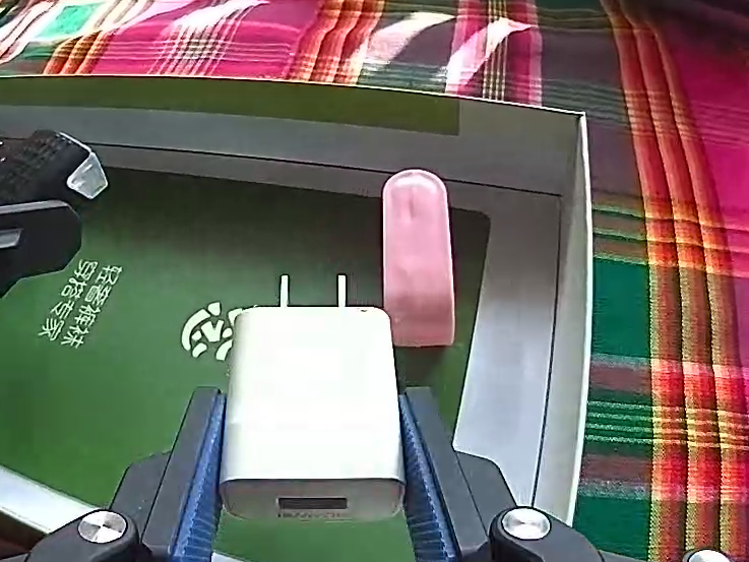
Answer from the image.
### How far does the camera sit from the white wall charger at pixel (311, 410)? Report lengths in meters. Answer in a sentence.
Relative to the camera, the white wall charger at pixel (311, 410) sits at a depth of 0.109m.

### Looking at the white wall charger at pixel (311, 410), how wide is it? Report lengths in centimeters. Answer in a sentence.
Measured across, the white wall charger at pixel (311, 410) comes to 3.1cm.

